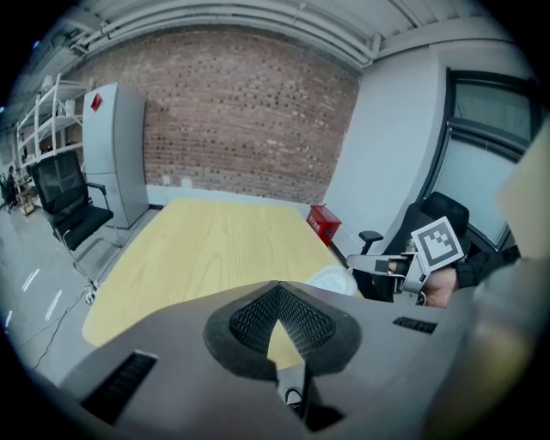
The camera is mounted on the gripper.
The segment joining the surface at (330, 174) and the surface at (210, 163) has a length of 5 feet.
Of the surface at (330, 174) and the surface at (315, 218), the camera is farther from the surface at (330, 174).
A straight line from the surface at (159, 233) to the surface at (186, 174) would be 5 feet long.
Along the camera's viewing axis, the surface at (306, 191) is 6 feet out.
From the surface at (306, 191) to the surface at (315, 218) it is 2 feet.
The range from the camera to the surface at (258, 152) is 5 feet.
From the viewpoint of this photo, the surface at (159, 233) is 1 foot away.
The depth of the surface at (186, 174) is 4 feet.
